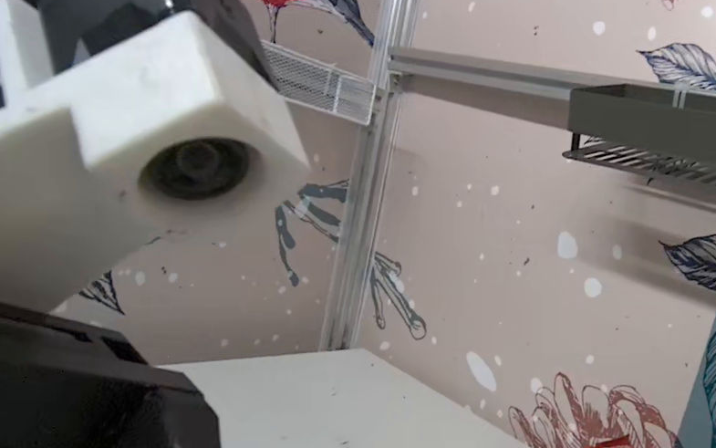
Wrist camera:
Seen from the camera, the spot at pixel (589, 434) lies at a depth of 69 centimetres.
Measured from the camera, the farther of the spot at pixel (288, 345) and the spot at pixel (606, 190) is the spot at pixel (288, 345).
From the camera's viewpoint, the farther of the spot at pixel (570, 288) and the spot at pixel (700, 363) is the spot at pixel (570, 288).
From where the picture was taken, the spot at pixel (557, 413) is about 72 centimetres away.
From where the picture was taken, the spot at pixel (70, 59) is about 13 centimetres away.
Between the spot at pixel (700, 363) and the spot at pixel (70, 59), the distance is 65 centimetres.
